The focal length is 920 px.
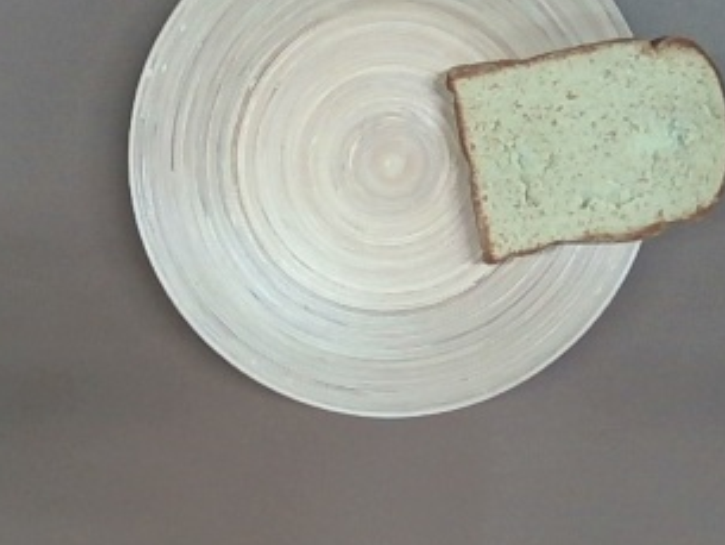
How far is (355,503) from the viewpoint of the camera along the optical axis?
24.06 inches

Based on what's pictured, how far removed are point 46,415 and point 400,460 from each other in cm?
23.2

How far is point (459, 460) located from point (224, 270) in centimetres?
20.2

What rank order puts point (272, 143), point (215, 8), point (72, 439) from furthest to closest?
point (72, 439) → point (272, 143) → point (215, 8)

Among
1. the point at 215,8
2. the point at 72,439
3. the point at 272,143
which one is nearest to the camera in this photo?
the point at 215,8

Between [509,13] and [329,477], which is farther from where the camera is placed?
[329,477]

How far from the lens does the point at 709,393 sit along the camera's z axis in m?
0.61

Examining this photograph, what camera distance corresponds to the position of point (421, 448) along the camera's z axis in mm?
607

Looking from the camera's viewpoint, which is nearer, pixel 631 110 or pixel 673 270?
pixel 631 110

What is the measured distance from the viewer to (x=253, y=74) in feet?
1.73

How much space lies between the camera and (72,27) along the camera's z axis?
529mm

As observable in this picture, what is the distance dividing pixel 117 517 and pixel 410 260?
0.842ft

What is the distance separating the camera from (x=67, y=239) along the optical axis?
557 mm

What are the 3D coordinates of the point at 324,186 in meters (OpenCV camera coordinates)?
(-0.024, -0.051, 0.554)

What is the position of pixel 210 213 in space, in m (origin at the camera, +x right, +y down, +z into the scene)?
(-0.090, -0.035, 0.537)

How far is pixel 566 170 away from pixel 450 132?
0.07 m

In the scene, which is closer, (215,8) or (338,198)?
(215,8)

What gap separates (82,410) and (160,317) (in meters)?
0.08

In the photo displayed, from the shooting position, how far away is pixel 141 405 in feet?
1.92

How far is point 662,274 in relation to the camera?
1.947ft

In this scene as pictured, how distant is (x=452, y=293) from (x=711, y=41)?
0.703ft

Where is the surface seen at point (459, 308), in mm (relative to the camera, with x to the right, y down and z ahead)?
(58, 22, 569)

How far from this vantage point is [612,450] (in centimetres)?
61.6
